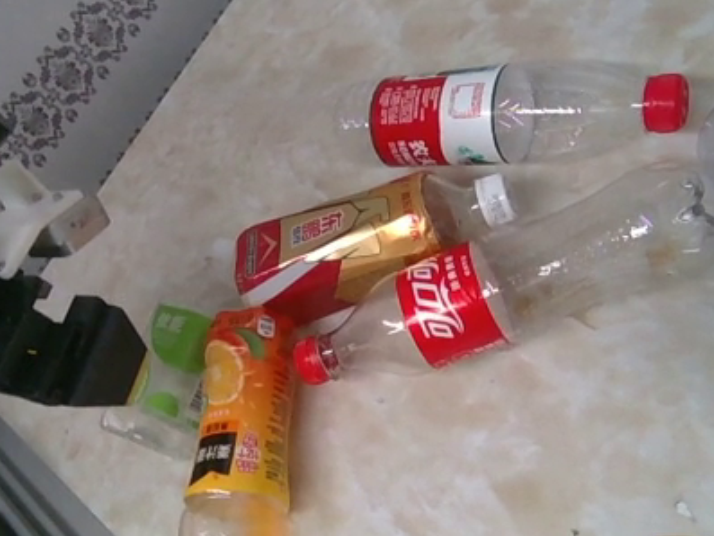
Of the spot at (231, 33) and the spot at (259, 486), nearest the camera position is the spot at (259, 486).
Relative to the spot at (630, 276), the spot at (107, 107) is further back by 403 mm.
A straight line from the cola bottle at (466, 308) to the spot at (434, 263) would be 34 mm long.
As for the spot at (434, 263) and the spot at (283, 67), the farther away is the spot at (283, 67).
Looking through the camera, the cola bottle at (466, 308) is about 378 mm away.
